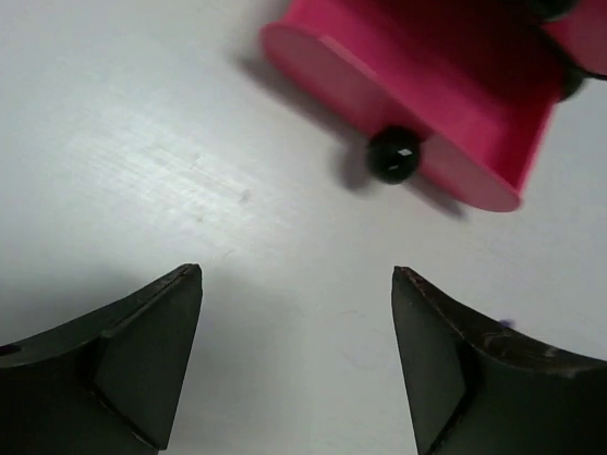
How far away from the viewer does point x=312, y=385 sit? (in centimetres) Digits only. 23.6
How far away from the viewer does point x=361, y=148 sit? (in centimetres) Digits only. 25.2
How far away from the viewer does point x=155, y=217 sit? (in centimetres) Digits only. 20.1
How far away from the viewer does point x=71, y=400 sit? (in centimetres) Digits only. 7.1
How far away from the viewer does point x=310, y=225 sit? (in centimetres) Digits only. 23.7
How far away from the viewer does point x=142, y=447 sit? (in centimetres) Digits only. 10.0
